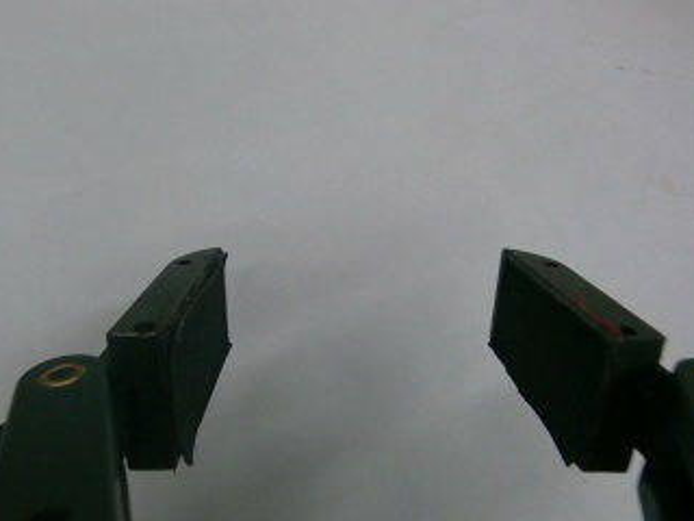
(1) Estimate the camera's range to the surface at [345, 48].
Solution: 19.8 cm.
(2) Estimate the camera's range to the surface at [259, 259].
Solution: 14.0 cm.
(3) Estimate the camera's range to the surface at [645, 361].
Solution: 6.9 cm.
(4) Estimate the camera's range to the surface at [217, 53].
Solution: 18.0 cm.
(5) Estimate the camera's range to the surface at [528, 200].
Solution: 17.6 cm.
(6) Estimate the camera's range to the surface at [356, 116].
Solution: 17.9 cm.
